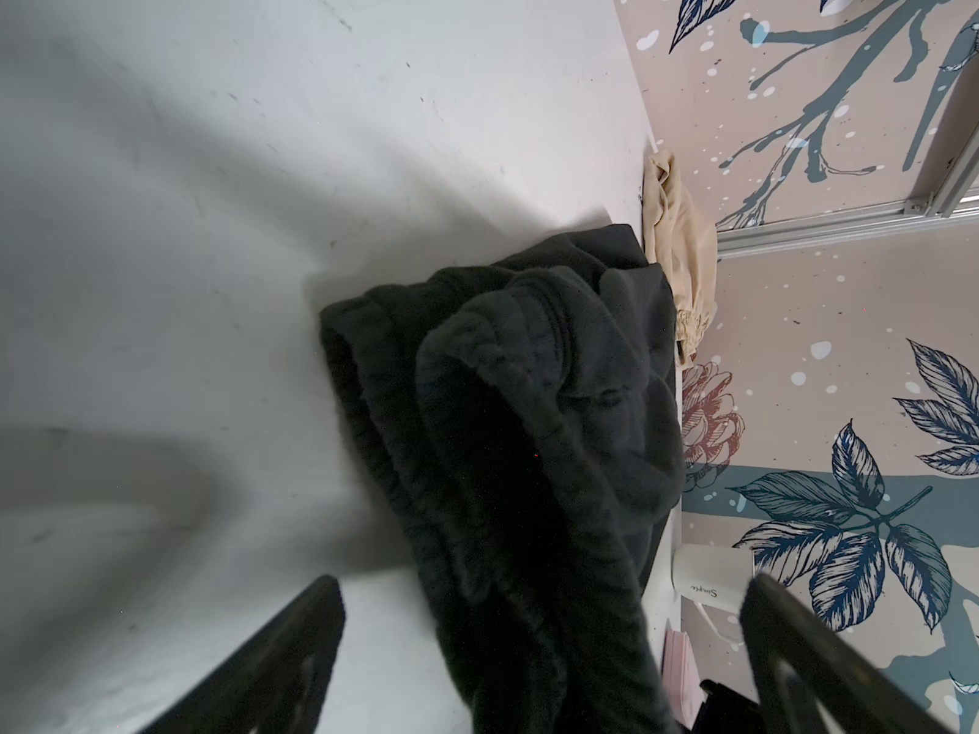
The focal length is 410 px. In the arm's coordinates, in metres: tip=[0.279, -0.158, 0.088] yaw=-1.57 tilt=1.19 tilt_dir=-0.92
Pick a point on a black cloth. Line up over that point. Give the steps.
Black cloth: pixel (503, 370)
Where the gripper would land: (311, 549)
Error right in the picture ≈ 0.008 m
Error up in the picture ≈ 0.049 m
Picture right, in the arm's axes = (cos(yaw), sin(yaw)) = (cos(-1.57), sin(-1.57)) = (0.001, -1.000)
Picture up, in the arm's axes = (-sin(yaw), cos(yaw)) = (1.000, 0.001)
Move = error right × picture right + error up × picture up = 0.008 × (0.001, -1.000) + 0.049 × (1.000, 0.001) = (0.049, -0.008) m
New position = tip + move = (0.279, -0.158) + (0.049, -0.008) = (0.328, -0.166) m
Distance to move = √(0.049² + (-0.008)²) = 0.050 m
Lined up to begin with (within 0.02 m)? 0.050 ≥ 0.02, so no
